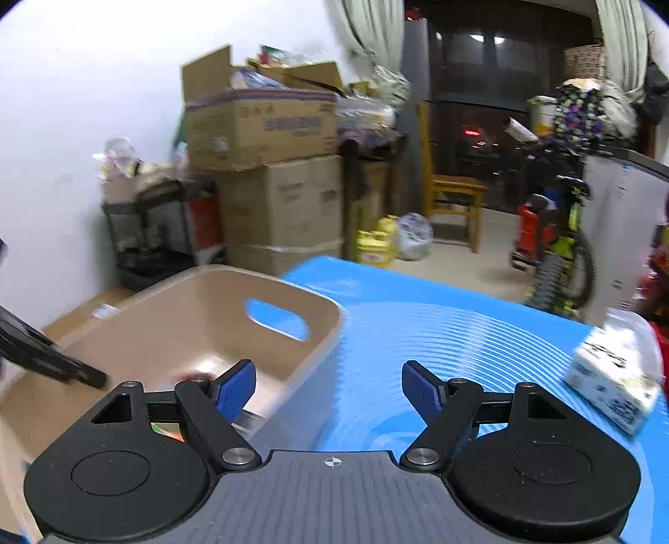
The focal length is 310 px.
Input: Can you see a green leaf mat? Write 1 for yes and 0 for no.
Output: 0
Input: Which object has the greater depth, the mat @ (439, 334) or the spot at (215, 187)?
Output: The spot at (215, 187).
